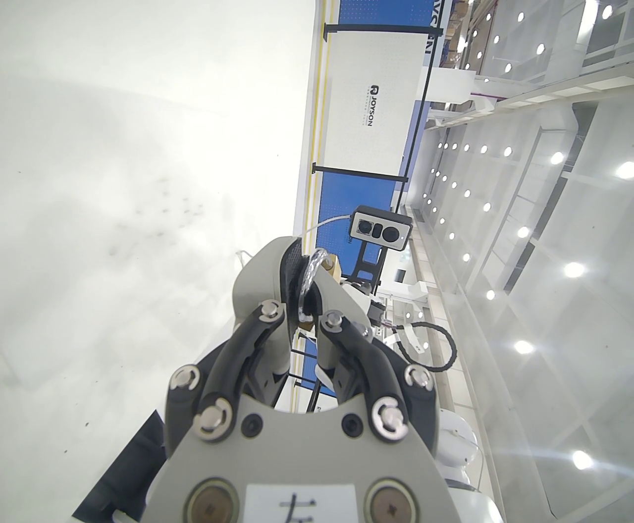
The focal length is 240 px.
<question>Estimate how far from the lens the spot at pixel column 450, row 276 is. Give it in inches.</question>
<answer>240.7 inches</answer>
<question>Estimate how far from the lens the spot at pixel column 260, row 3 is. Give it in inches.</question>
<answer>11.7 inches</answer>
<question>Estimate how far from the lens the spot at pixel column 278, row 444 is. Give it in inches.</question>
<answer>2.2 inches</answer>
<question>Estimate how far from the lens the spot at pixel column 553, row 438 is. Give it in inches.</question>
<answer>122.7 inches</answer>
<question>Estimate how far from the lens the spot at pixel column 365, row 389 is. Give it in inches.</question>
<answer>2.7 inches</answer>
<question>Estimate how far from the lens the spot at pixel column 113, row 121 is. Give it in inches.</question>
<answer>6.8 inches</answer>
